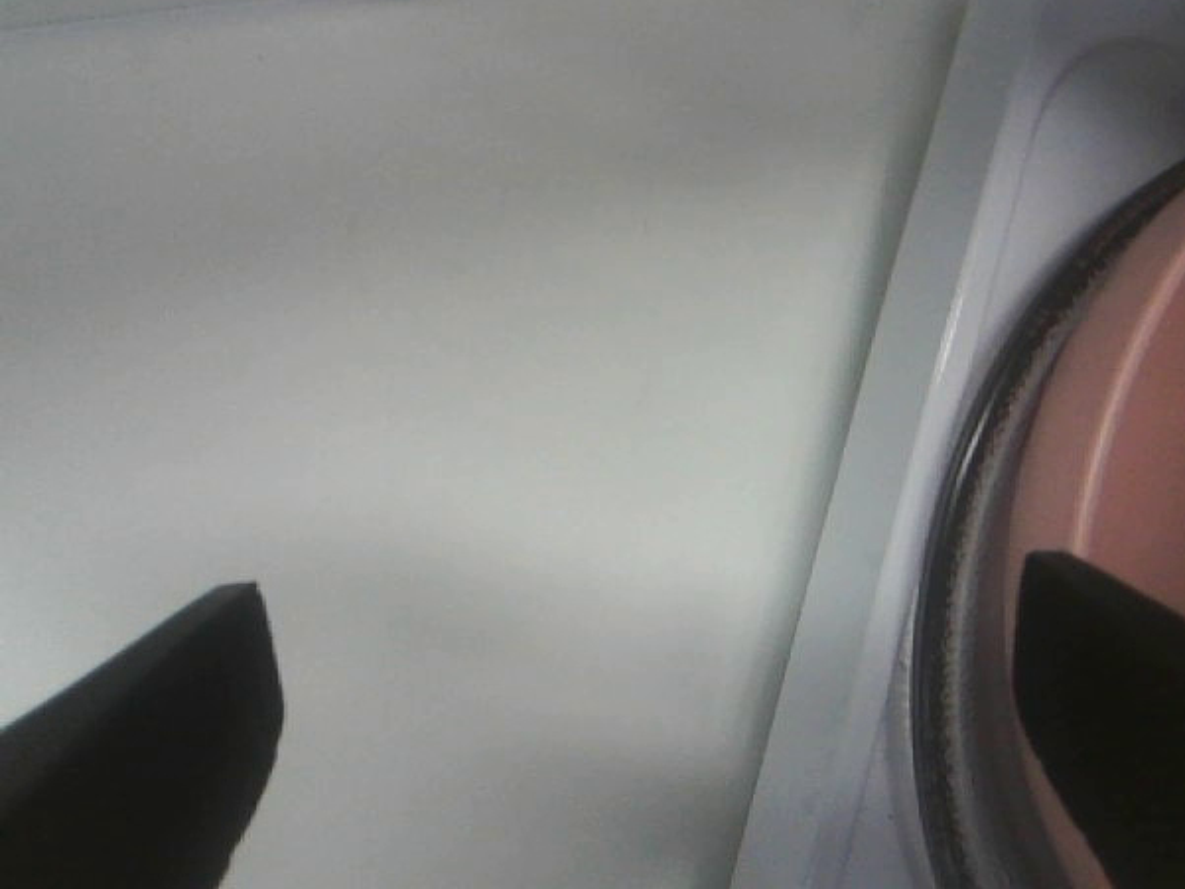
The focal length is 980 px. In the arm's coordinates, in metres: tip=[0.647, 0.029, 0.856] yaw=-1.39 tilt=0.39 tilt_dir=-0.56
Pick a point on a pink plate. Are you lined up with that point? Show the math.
Pink plate: pixel (1182, 456)
Going straight down, the gripper lands at: (490, 474)
Offset right in the picture ≈ 0.143 m
Offset up in the picture ≈ 0.007 m
Picture right, in the arm's axes = (cos(yaw), sin(yaw)) = (cos(-1.39), sin(-1.39)) = (0.180, -0.984)
Picture up, in the arm's axes = (-sin(yaw), cos(yaw)) = (0.984, 0.180)
Move = offset right × picture right + offset up × picture up = 0.143 × (0.180, -0.984) + 0.007 × (0.984, 0.180) = (0.033, -0.139) m
Goal = tip + move = (0.647, 0.029) + (0.033, -0.139) = (0.680, -0.110) m
Length of the move = √(0.033² + (-0.139)²) = 0.143 m
Lined up (within 0.02 m)? 0.143 ≥ 0.02, so no
